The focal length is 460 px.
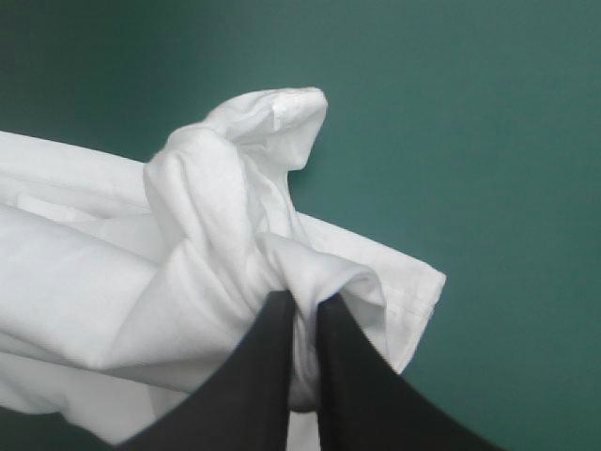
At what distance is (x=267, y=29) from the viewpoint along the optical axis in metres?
0.25

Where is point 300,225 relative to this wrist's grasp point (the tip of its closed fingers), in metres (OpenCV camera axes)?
(-0.001, -0.022, 0.096)

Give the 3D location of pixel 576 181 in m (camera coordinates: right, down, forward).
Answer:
(0.142, -0.011, 0.241)

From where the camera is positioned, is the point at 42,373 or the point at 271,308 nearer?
the point at 271,308

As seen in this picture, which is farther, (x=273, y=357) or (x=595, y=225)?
(x=595, y=225)

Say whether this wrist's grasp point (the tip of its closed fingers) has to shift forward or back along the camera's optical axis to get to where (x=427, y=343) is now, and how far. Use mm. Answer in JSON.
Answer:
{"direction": "forward", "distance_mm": 105}

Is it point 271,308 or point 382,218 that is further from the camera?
point 382,218

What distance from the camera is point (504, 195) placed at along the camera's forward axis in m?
0.24

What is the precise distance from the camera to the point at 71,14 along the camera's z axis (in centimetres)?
24.8

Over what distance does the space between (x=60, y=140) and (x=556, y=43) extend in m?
0.27

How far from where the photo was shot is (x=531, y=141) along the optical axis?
0.24 meters

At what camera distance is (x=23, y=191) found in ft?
0.71

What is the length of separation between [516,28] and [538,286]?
137 mm

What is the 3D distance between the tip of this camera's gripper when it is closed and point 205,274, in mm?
31

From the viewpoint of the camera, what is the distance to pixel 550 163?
24.2cm

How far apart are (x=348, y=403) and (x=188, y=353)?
67 mm

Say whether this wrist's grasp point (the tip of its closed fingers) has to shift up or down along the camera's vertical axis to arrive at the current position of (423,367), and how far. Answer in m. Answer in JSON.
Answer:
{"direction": "down", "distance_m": 0.047}

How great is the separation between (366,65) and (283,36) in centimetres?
4.7

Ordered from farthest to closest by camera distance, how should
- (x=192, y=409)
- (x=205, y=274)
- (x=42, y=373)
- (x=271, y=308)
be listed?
(x=42, y=373) > (x=205, y=274) > (x=271, y=308) > (x=192, y=409)

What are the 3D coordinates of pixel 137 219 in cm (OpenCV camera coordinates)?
(-6.9, 0.7, 19.8)

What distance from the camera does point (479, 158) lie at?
24.1 centimetres

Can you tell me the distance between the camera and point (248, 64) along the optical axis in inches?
9.69

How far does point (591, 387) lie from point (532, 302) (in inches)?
1.89

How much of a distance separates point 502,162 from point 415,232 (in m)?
0.06

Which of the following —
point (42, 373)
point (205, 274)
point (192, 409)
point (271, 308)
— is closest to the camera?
point (192, 409)

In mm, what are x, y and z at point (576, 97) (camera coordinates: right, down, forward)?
(146, -56, 247)

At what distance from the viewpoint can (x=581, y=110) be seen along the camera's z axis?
24.6 centimetres
